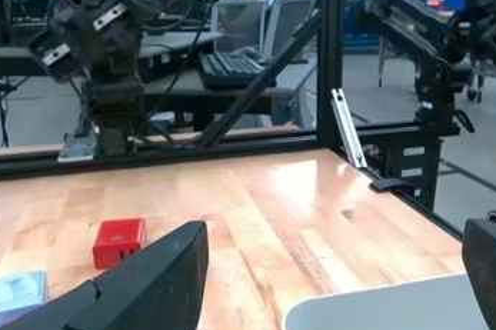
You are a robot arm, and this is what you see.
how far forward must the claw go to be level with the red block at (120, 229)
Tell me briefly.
The approach-axis offset between the TCP and the red block at (120, 229) is 31.4 centimetres.

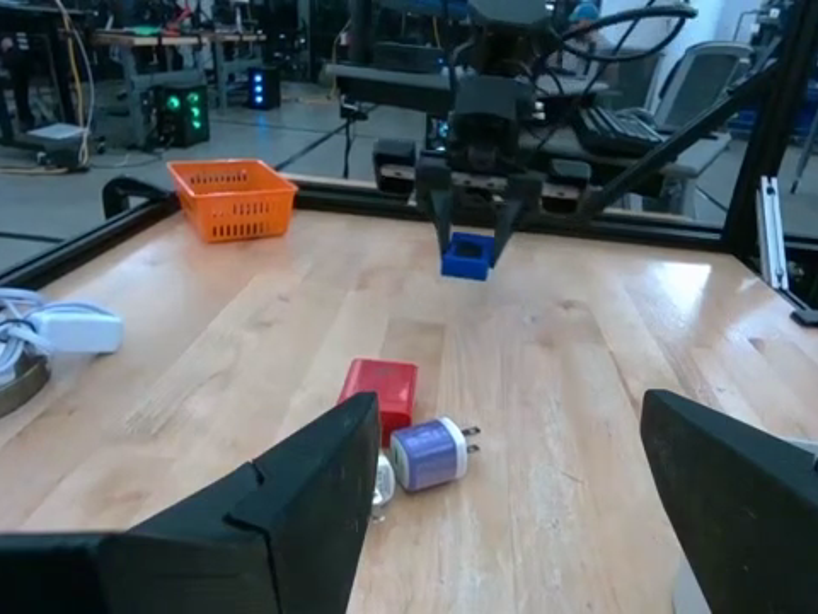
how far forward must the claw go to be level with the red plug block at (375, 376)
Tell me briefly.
The approach-axis offset between the TCP and the red plug block at (375, 376) is 21.6 centimetres.

